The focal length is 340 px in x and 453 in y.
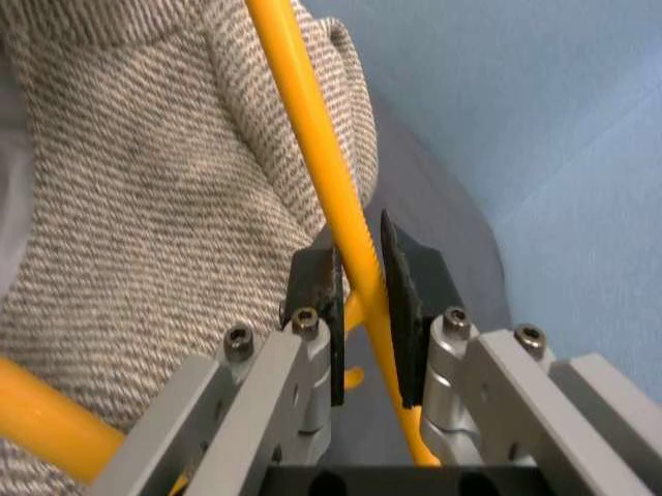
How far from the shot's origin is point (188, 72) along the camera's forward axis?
0.19m

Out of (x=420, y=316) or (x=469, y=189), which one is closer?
(x=420, y=316)

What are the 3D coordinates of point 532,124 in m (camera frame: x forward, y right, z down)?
(0.496, 0.306, -0.140)

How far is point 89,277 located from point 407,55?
468mm

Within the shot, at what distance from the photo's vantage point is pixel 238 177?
0.19m

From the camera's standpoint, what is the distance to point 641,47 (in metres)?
0.41

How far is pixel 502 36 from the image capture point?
450 mm

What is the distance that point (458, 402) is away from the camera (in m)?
0.09

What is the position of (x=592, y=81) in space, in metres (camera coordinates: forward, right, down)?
(0.444, 0.355, -0.169)

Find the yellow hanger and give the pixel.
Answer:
[301, 104]

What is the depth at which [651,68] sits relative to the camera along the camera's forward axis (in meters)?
0.42

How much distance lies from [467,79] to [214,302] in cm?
46.7

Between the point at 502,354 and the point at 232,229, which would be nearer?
the point at 502,354

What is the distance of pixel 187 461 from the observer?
0.07 meters

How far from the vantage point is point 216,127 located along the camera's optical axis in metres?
0.20

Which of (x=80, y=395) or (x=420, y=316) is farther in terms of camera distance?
(x=80, y=395)

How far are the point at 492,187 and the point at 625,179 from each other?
17.8 centimetres

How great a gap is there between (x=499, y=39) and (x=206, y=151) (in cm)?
43.6
